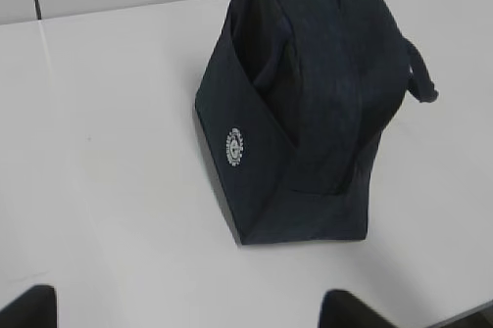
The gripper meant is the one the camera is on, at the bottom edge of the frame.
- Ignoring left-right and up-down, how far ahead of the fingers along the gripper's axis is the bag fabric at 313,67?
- 0.242m
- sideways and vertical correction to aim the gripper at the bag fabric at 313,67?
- right: 0.088m, up: 0.029m
